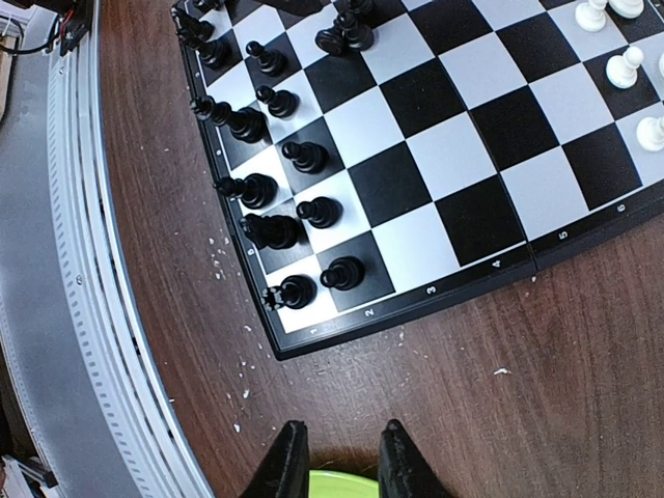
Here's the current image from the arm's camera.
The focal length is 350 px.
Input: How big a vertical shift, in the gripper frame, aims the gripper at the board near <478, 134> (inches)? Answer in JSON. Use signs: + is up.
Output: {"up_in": 3.0}
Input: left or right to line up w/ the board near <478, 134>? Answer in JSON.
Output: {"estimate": "right"}
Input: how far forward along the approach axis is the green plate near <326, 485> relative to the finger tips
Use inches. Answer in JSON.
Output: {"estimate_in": 2.0}
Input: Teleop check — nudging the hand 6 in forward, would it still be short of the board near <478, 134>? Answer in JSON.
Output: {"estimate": false}
